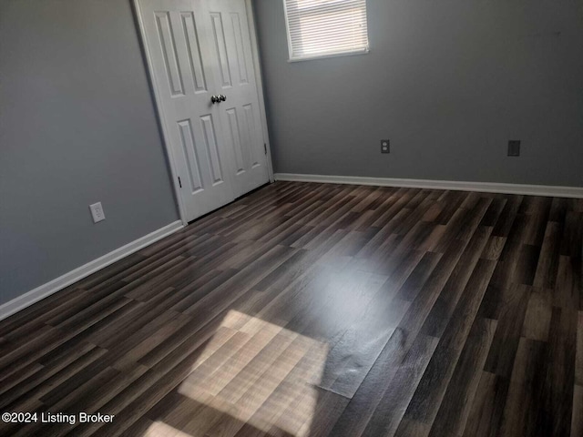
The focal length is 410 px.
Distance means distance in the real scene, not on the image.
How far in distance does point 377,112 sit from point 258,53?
132cm

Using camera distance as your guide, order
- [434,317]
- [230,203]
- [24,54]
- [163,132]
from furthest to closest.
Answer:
[230,203] > [163,132] > [24,54] > [434,317]

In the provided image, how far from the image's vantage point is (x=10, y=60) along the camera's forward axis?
7.48 ft

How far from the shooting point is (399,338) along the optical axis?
176 cm

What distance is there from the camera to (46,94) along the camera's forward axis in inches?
96.7

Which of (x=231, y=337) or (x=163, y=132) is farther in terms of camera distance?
(x=163, y=132)

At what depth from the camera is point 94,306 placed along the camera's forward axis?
239cm

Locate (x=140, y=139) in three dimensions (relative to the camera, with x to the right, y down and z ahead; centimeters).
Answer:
(-110, -58, 302)

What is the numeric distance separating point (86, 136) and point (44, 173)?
36 centimetres

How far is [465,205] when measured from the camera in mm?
3068

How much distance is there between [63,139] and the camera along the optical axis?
256 cm

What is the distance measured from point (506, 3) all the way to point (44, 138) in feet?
10.3

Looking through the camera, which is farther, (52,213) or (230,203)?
(230,203)

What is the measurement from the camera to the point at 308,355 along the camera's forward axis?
68.3 inches

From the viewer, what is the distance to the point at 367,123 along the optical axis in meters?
3.66

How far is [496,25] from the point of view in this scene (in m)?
2.91

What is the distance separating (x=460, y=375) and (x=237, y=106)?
3.03 m

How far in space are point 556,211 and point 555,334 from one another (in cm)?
140

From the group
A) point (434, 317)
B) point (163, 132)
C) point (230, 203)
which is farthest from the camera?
point (230, 203)

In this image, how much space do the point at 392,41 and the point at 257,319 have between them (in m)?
2.50

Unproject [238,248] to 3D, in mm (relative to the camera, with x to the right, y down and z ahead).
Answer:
(-368, 211, 2854)

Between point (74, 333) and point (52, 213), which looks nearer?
point (74, 333)

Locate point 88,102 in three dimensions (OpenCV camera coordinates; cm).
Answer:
(-131, -75, 268)
